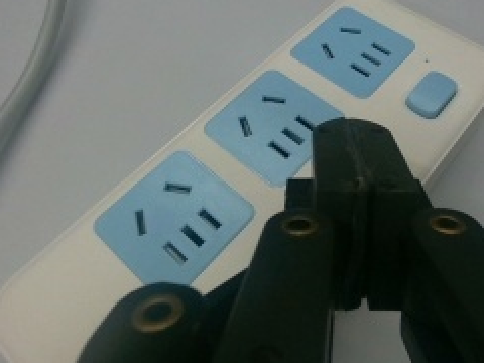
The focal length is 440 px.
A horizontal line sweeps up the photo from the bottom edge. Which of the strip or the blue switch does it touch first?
the strip
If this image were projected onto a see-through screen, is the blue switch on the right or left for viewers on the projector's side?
right
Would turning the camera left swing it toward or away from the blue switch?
away from
